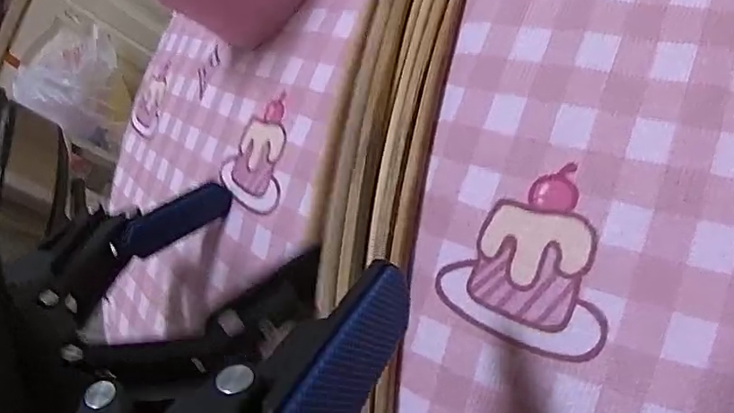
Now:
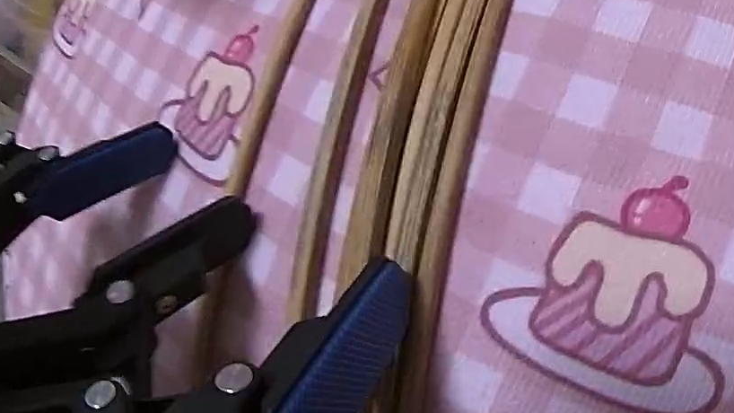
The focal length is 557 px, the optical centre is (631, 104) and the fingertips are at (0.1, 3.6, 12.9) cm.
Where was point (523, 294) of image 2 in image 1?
[462, 265]
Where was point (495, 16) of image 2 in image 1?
[440, 59]
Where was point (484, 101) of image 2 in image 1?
[435, 125]
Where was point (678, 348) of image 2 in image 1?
[572, 301]
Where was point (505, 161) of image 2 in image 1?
[450, 168]
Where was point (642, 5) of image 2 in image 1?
[545, 32]
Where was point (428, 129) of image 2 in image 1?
[394, 151]
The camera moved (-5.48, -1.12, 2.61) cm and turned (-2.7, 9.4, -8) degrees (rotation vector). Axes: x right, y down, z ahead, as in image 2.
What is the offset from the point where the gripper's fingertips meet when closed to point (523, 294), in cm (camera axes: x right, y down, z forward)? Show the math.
Same point in image 1: (462, 265)
Lens distortion: large, but it has little effect on this depth
Corrected for the turn = (462, 265) rotated by (2.7, -9.4, 8) degrees = (338, 214)
Disparity in x = 338 − 523 = -185 px
Pixels from centre = 338 − 631 = -293 px
Depth = (focal length × move right − pixels from centre × move ahead) / disparity = (557 × (-5.48) − (-293) × 2.61) / (-185) = (-3052.36 − (-764.73)) / (-185) = -2287.63 / (-185) = 12.4 cm
Right of the camera ≈ -2.5 cm
Down from the camera ≈ 4.4 cm
From the fingertips = (right, down, depth) − fingertips = (-2.5, 4.4, 12.4) − (0.1, 3.6, 12.9) = (-2.6, 0.8, -0.5) cm
Is that point where the fingertips would close? maybe
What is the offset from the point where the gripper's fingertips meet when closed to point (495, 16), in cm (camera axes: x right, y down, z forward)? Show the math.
Same point in image 1: (440, 59)
Lens distortion: small
Corrected for the turn = (440, 59) rotated by (2.7, -9.4, 8) degrees = (340, -7)
Disparity in x = 340 − 495 = -155 px
Pixels from centre = 340 − 631 = -291 px
Depth = (focal length × move right − pixels from centre × move ahead) / disparity = (557 × (-5.48) − (-291) × 2.61) / (-155) = (-3052.36 − (-759.51)) / (-155) = -2292.85 / (-155) = 14.8 cm
Right of the camera = (x − centre x) × depth / focal length = (495 − 631) × 14.8 / 557 = -3.6 cm
Down from the camera = (y − centre y) × depth / focal length = (16 − 104) × 14.8 / 557 = -2.3 cm
From the fingertips = (right, down, depth) − fingertips = (-3.6, -2.3, 14.8) − (0.1, 3.6, 12.9) = (-3.7, -5.9, 1.9) cm
Is that point where the fingertips would close? no
